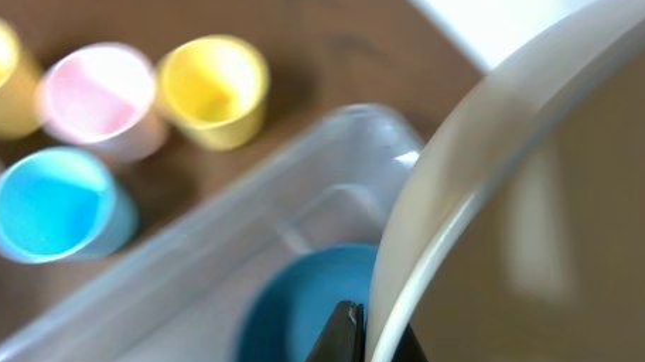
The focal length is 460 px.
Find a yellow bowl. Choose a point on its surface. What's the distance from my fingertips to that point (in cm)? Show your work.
Where the fingertips would meet: at (362, 339), depth ≈ 9.5 cm
Yellow bowl: at (212, 72), depth ≈ 40.4 cm
Ahead = object depth − fingertip depth = 40.4 − 9.5 = 30.9 cm
Right of the fingertips ≈ -13.3 cm
Down from the fingertips ≈ -12.1 cm
Straight-line distance = √(ahead² + right² + down²) = √(30.9² + (-13.3)² + (-12.1)²) = 35.8 cm
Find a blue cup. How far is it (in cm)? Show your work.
Position in the image: (61, 214)
Edge pixels: (54, 147), (62, 259)
Size in pixels = √((62 − 54)² + (259 − 147)²) = 112 px
Actual size ≈ 8.2 cm
Depth = focal length × actual size ÷ size in pixels = 460 × 8.2 ÷ 112 = 33.7 cm
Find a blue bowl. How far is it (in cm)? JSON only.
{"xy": [326, 279], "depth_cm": 32.1}
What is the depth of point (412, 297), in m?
0.06
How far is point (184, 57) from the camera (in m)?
0.38
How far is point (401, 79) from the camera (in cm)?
45.8
